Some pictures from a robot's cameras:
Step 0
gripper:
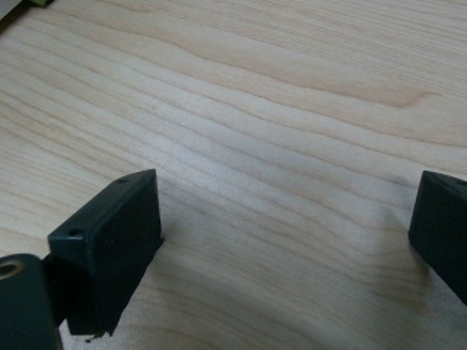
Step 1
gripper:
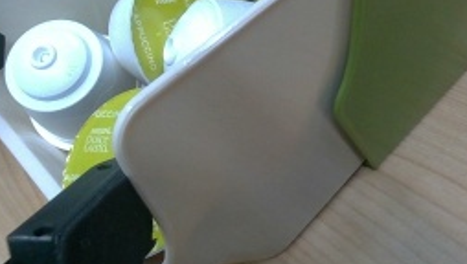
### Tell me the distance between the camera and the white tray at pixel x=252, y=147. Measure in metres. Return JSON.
{"estimate_m": 0.106}

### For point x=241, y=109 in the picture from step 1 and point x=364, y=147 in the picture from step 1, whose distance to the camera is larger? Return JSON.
{"estimate": "point x=364, y=147 in the picture from step 1"}

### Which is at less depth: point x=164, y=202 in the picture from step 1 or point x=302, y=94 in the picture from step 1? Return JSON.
{"estimate": "point x=164, y=202 in the picture from step 1"}

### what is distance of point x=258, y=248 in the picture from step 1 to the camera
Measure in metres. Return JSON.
{"estimate_m": 0.150}

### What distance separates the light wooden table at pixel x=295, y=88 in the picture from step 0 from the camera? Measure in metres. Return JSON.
{"estimate_m": 0.128}

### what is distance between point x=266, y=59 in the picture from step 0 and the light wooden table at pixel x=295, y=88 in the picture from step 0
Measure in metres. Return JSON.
{"estimate_m": 0.021}

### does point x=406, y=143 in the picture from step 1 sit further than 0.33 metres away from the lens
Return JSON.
{"estimate": false}

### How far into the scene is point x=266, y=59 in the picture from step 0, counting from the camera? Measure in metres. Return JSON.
{"estimate_m": 0.137}

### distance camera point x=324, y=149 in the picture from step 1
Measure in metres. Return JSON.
{"estimate_m": 0.149}

